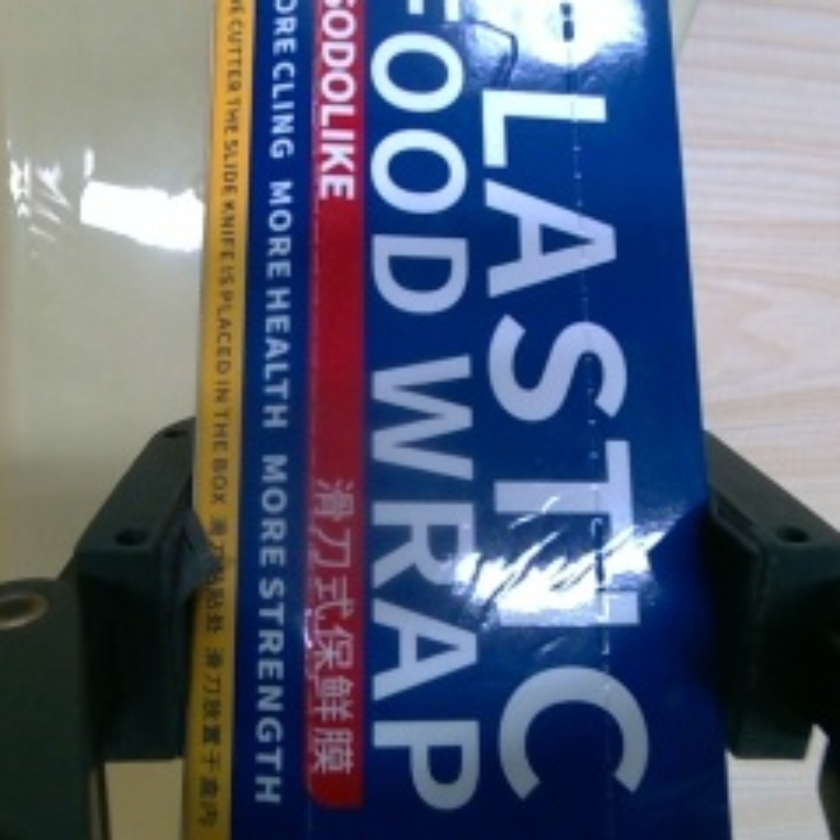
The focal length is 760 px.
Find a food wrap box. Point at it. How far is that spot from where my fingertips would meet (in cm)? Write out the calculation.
Where the fingertips would meet: at (415, 470), depth ≈ 11.4 cm
Food wrap box: at (449, 656), depth ≈ 7.7 cm
Ahead = object depth - fingertip depth = 7.7 - 11.4 = -3.7 cm
Right of the fingertips ≈ 0.0 cm
Down from the fingertips ≈ 1.6 cm
Straight-line distance = sqrt(ahead^2 + right^2 + down^2) = sqrt((-3.7)^2 + 0.0^2 + 1.6^2) = 4.0 cm
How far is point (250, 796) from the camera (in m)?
0.074
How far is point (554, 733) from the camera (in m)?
0.076
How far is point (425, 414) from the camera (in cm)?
8.2
